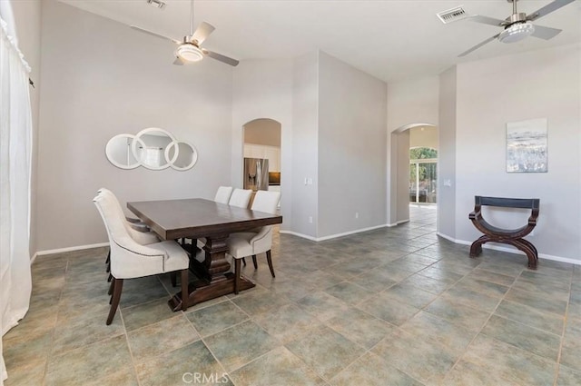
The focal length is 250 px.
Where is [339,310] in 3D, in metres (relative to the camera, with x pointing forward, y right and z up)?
(2.23, 0.44, -1.04)

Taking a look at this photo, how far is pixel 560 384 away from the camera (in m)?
1.45

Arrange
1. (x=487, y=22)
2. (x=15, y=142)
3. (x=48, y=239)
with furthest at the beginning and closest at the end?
(x=48, y=239), (x=487, y=22), (x=15, y=142)

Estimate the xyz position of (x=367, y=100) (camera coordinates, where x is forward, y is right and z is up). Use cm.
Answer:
(571, 174, 211)

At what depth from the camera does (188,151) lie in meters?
5.00

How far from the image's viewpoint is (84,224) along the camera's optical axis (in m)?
3.97

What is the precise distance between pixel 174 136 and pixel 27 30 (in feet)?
7.30

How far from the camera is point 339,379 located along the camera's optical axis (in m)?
1.46

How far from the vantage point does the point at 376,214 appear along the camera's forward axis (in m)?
6.02

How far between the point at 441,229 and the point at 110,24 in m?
7.13

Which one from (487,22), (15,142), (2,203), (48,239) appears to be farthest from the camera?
(48,239)

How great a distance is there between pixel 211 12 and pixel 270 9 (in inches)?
34.4

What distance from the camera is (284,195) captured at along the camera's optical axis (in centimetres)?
531

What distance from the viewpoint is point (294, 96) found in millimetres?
5113

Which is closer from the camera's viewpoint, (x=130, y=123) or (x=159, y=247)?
(x=159, y=247)

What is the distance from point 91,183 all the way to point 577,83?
24.9ft

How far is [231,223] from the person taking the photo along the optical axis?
7.36 feet

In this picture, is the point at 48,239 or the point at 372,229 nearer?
the point at 48,239

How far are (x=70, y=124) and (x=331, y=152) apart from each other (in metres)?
4.31

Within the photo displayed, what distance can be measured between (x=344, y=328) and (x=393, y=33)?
434 centimetres

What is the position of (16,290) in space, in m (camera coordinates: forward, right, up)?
(2.01, -2.19, -0.78)

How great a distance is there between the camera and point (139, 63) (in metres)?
4.39

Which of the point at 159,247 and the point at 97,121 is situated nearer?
the point at 159,247
